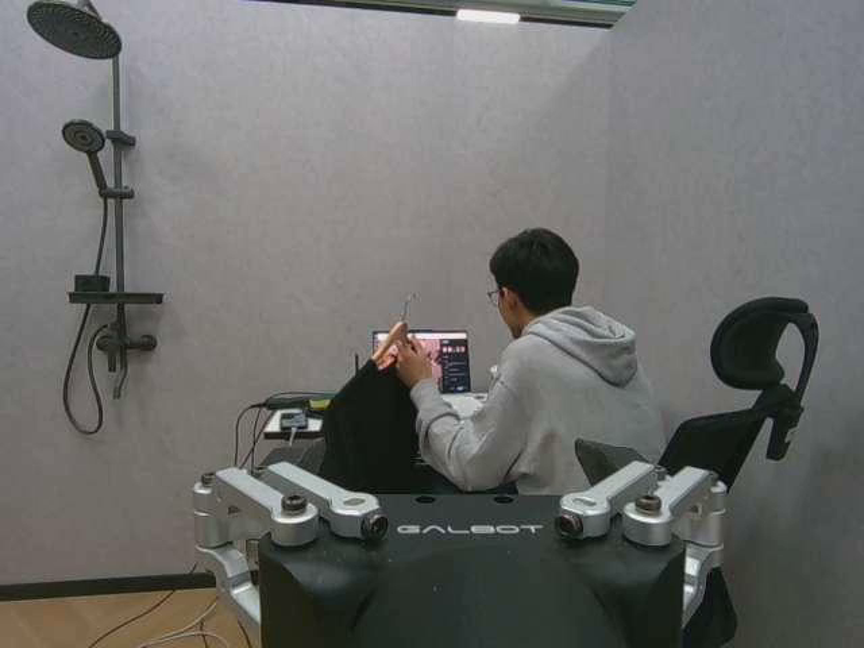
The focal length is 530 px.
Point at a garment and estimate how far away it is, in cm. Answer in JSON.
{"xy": [571, 381], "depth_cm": 102.4}
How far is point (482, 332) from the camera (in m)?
2.065
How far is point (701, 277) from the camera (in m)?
1.515
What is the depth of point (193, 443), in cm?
194.9
